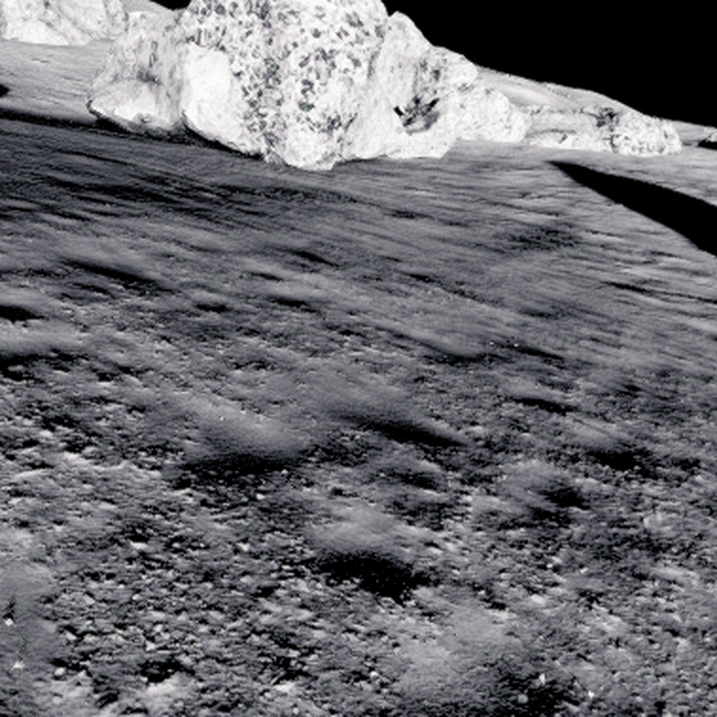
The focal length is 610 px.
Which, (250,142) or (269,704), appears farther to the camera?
(250,142)

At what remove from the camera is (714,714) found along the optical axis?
3.76 m

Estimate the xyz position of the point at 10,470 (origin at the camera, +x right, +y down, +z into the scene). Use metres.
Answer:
(-2.14, 0.69, 3.49)

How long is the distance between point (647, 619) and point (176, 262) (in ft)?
21.7

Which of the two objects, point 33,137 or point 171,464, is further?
point 33,137

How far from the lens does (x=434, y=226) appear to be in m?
17.6

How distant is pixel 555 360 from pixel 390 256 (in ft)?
15.0

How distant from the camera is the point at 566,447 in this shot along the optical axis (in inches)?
254

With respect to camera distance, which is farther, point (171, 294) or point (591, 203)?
point (591, 203)

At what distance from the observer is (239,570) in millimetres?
3441

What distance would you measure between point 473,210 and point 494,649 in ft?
64.3

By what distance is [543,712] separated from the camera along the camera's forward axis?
3.34m

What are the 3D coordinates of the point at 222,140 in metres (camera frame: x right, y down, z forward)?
(-5.49, -8.75, 23.14)

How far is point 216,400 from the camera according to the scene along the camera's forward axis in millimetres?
5071

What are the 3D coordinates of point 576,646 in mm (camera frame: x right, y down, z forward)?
(1208, 1636, 3866)

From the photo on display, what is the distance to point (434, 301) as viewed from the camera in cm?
1021

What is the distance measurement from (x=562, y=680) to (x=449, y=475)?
181cm

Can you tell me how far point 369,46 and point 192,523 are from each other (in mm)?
23066

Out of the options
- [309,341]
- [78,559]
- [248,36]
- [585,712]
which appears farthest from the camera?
[248,36]

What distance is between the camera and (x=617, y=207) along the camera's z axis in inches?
1092

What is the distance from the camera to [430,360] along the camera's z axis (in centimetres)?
759

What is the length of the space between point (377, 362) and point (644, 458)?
283cm

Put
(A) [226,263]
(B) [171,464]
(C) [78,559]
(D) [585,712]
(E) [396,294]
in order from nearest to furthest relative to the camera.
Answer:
(C) [78,559] → (D) [585,712] → (B) [171,464] → (A) [226,263] → (E) [396,294]
